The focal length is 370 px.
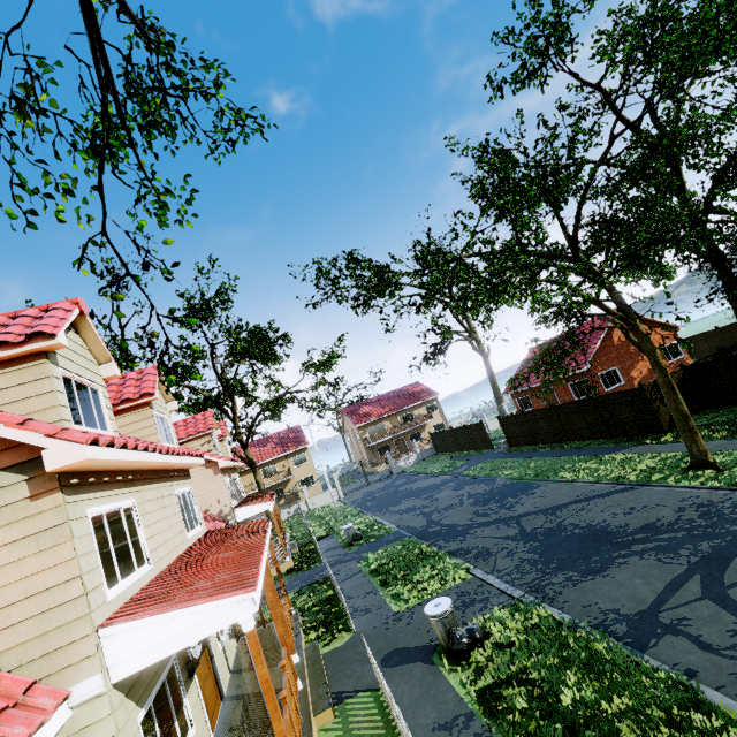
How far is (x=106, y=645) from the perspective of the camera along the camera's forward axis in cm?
494

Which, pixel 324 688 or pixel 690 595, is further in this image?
pixel 324 688

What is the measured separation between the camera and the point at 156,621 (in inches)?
201

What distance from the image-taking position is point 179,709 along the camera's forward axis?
21.6ft

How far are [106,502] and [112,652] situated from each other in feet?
7.64

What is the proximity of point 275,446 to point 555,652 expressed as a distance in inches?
1788

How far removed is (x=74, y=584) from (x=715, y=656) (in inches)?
381

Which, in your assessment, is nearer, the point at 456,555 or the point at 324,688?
the point at 324,688

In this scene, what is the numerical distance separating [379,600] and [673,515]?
29.6 ft

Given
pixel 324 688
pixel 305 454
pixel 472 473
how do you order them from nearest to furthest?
pixel 324 688 → pixel 472 473 → pixel 305 454

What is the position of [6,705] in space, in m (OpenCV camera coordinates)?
(-3.99, 3.71, 4.06)

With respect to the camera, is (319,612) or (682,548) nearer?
(682,548)

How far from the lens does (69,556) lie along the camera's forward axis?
16.5 feet

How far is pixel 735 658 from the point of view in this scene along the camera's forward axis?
5.70 metres

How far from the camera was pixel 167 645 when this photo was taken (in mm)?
5102

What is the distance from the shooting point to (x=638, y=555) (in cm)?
917

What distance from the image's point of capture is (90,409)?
7.02 meters

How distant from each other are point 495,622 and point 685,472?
9373 mm

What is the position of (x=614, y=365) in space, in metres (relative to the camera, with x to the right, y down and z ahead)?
(18.74, -0.22, 28.09)

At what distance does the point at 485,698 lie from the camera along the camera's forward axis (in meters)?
6.61

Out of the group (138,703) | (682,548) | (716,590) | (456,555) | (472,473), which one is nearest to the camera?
(138,703)

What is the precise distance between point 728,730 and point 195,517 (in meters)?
12.4

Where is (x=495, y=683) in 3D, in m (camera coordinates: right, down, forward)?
(2.37, 5.87, 6.86)
